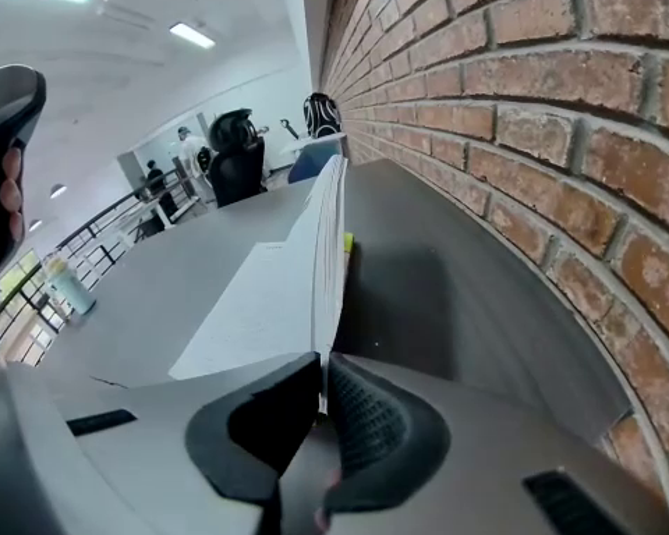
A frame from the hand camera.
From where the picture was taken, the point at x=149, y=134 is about 3.220 meters away.
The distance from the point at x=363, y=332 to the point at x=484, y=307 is 0.129 meters.
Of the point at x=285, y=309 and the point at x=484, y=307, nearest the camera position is the point at x=484, y=307.
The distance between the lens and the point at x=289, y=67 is 2.962 meters.
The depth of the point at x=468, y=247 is 0.262 meters.
